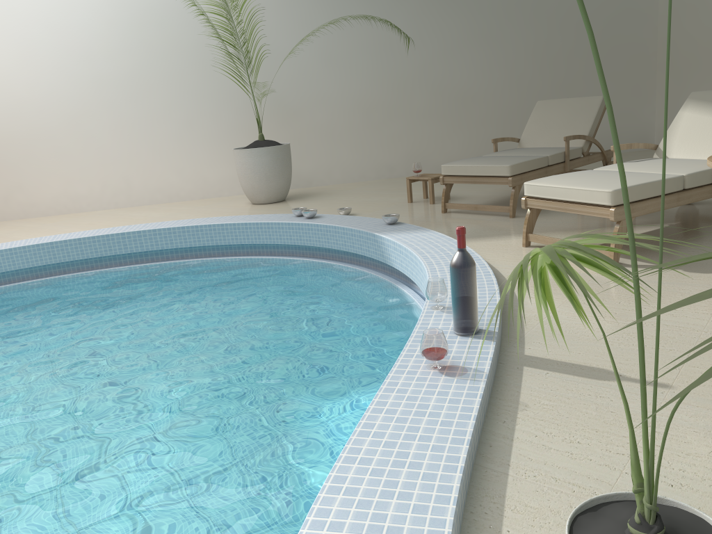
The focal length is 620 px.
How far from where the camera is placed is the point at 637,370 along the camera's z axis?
7.25ft

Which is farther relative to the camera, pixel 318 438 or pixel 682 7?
pixel 682 7

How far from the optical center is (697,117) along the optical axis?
14.4 ft

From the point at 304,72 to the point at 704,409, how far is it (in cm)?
680

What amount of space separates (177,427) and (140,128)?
5955 millimetres

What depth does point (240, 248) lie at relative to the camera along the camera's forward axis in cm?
577

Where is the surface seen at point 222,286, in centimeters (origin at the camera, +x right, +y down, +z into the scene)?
(-105, 15, 482)

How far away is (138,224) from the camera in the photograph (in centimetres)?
603

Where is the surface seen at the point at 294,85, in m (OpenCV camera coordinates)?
(-0.78, -2.30, 7.84)

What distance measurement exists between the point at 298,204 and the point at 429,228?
2306 millimetres

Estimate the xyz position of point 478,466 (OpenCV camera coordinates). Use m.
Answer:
(0.34, 0.56, 1.74)

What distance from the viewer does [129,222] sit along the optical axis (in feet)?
22.1

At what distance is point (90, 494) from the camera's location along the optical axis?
224 centimetres

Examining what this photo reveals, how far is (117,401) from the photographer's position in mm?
2975

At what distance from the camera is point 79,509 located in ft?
7.08

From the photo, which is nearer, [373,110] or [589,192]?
[589,192]

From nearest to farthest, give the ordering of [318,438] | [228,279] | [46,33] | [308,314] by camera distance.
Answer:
[318,438], [308,314], [228,279], [46,33]

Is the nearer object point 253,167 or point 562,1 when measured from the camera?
point 253,167

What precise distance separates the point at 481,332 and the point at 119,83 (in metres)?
6.63

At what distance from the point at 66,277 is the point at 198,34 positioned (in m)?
3.61

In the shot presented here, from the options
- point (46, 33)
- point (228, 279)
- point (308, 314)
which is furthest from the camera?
point (46, 33)

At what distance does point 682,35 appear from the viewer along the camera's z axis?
25.4 ft

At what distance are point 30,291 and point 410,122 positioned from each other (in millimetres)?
4999
